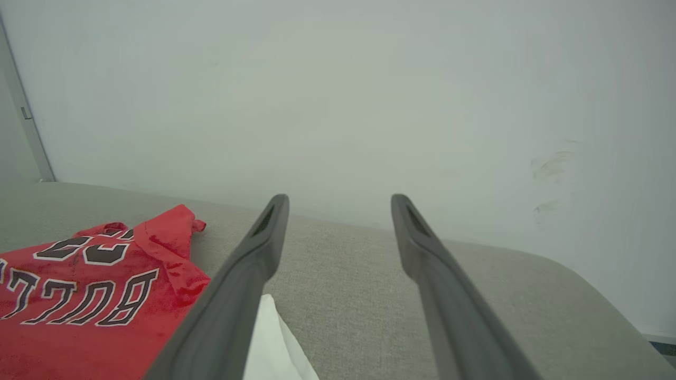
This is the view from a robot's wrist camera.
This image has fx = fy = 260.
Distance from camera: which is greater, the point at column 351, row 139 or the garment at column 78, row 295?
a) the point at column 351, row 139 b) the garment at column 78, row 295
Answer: a)
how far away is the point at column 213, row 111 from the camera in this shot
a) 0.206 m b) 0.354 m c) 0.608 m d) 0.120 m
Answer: c)
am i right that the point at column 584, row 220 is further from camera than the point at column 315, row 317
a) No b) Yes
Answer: b)
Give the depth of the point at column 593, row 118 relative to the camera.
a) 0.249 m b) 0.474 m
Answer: b)
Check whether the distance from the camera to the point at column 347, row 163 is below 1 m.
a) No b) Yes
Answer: b)
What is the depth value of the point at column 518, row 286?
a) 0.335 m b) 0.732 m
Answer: a)
